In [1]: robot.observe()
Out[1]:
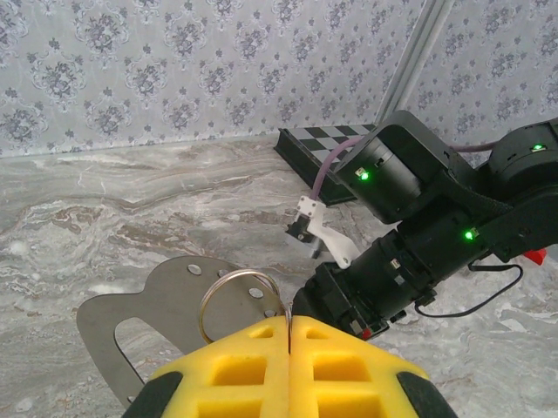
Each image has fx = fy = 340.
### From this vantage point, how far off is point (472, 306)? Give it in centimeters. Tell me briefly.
About 46.2 cm from the camera.

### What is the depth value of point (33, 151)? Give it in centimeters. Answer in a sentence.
Point (33, 151) sits about 50.5 cm away.

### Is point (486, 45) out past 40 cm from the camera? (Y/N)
Y

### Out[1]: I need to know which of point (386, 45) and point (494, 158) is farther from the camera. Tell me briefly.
point (386, 45)

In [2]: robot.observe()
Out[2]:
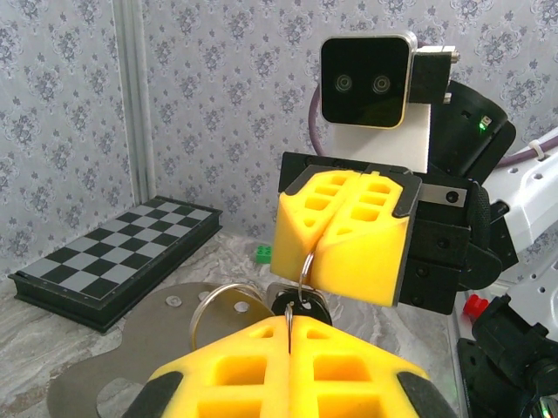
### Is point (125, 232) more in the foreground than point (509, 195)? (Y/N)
N

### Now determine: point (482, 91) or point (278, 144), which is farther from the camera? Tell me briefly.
Looks like point (278, 144).

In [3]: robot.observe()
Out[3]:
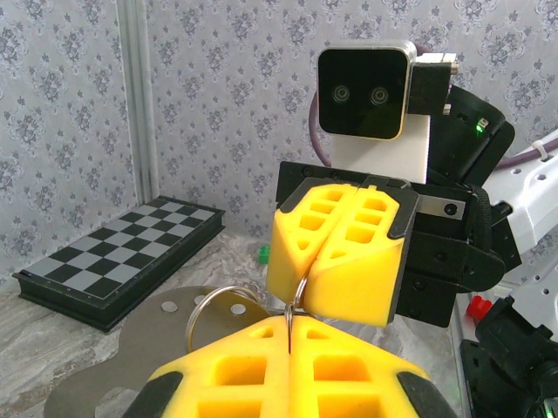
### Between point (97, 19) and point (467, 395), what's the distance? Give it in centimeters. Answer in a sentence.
That's roughly 89.0 cm.

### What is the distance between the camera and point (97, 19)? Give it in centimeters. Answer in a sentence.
That's 65.8 cm.

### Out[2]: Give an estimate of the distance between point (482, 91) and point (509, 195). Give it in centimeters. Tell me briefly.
About 41.3 cm.

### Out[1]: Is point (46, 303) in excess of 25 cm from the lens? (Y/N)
Y

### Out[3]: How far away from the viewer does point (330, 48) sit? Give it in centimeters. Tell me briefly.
About 15.5 cm from the camera.

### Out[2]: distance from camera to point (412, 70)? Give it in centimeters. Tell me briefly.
About 15.7 cm.

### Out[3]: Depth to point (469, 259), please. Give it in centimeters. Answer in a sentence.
It's 17.1 cm away.

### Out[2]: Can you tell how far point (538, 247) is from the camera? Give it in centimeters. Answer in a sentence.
It's 64.4 cm away.

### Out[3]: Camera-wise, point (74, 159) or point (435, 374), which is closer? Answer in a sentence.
Point (435, 374) is in front.

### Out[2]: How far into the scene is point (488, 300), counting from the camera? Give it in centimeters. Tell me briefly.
Around 58.6 cm.

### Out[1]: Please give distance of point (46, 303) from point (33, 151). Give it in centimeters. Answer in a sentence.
The distance is about 28.9 cm.

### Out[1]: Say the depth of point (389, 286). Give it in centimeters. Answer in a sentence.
I'd say 26.7 cm.

